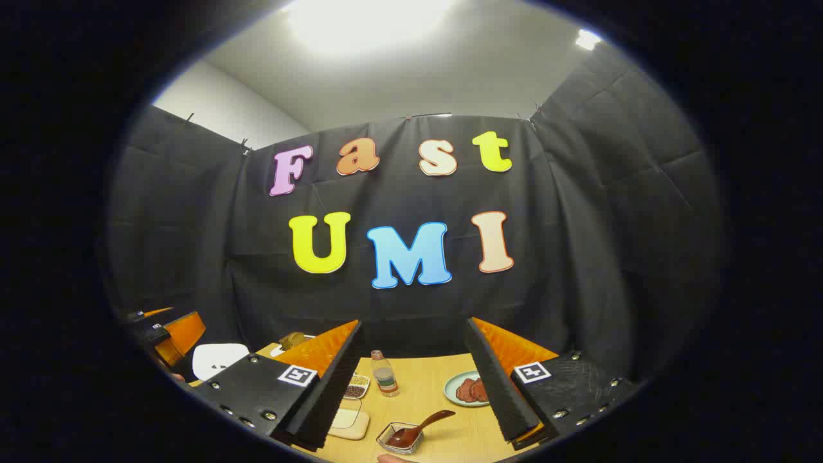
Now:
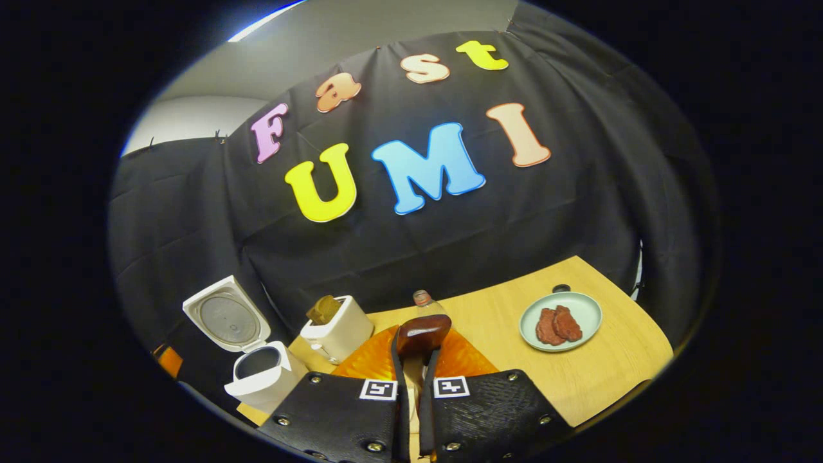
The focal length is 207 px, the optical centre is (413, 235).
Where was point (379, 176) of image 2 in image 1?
[368, 251]
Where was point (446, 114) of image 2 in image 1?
[439, 210]
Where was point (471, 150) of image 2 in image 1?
[448, 251]
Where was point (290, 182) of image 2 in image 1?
[292, 228]
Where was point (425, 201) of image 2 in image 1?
[398, 283]
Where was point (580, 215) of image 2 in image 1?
[525, 313]
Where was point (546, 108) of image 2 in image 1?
[526, 220]
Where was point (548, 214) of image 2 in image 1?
[496, 310]
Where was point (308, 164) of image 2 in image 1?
[313, 219]
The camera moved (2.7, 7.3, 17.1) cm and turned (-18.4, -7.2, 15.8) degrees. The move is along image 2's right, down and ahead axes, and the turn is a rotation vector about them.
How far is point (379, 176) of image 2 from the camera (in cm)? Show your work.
Same point in image 1: (368, 251)
Lens distortion: too large to triangulate
Depth by eye ≈ 71.0 cm
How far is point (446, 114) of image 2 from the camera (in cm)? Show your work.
Same point in image 1: (439, 210)
Lens distortion: too large to triangulate
Depth by eye ≈ 61.0 cm
